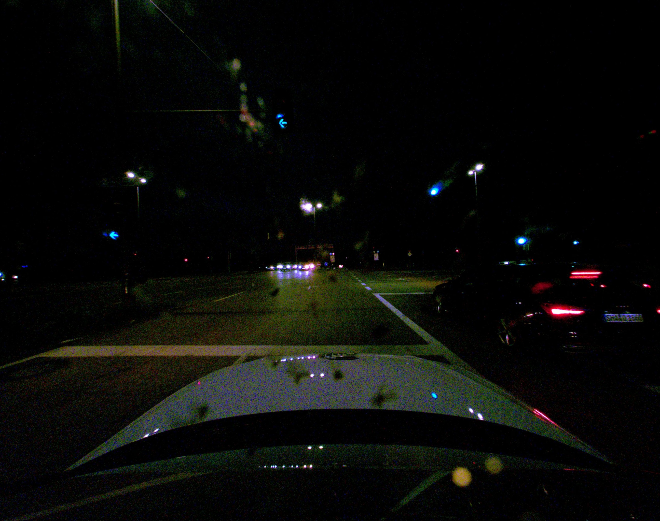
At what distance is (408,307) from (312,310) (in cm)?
313

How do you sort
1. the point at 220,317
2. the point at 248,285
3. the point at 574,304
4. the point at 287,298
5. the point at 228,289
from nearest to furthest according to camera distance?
the point at 574,304, the point at 220,317, the point at 287,298, the point at 228,289, the point at 248,285

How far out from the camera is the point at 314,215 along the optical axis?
139 ft

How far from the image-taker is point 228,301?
1026 centimetres

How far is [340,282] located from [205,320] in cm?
1270

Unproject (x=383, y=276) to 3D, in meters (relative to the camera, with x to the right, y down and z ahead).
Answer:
(4.99, 1.75, 25.30)

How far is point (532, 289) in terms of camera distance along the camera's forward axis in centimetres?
380

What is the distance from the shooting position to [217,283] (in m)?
21.0

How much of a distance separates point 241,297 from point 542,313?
10.9 meters

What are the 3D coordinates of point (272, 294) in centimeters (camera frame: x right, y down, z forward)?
(-307, 174, 1213)

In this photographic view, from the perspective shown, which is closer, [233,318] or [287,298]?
[233,318]

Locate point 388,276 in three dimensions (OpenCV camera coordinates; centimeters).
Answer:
(525, 172, 2403)

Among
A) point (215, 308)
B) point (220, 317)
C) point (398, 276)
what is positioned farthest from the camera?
point (398, 276)

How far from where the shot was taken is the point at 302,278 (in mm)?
24273

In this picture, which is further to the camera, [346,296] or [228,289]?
[228,289]

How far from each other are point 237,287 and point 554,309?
53.5ft

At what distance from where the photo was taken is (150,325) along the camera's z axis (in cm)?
632

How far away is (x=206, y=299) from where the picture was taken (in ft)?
35.5

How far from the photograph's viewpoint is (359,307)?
8.32 meters

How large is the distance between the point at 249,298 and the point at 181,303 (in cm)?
259

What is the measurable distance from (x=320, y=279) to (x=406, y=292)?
38.2 ft

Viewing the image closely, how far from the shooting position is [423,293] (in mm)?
11560

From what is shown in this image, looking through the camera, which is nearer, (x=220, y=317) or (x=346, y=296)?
(x=220, y=317)
